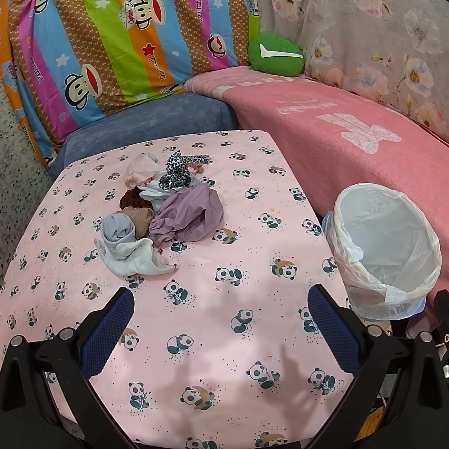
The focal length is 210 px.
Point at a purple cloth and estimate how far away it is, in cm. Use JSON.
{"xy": [192, 212], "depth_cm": 27.2}
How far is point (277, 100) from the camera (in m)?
0.60
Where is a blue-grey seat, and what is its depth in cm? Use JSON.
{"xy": [179, 114], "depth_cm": 73.9}
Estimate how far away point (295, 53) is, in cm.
89.4
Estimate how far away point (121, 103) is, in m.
0.83
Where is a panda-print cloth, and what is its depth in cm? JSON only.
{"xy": [223, 359], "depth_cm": 20.4}
